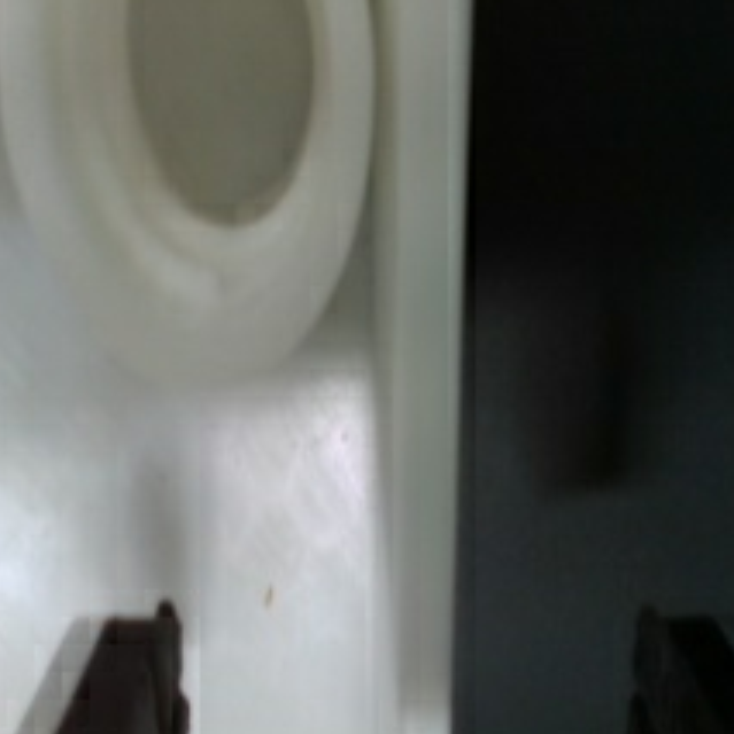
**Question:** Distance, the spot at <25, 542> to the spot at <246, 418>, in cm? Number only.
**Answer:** 4.2

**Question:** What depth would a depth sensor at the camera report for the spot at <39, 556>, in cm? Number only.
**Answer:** 10.1

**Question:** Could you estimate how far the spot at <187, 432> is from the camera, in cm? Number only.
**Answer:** 9.9

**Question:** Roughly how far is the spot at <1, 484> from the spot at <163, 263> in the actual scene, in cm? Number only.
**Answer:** 4.1

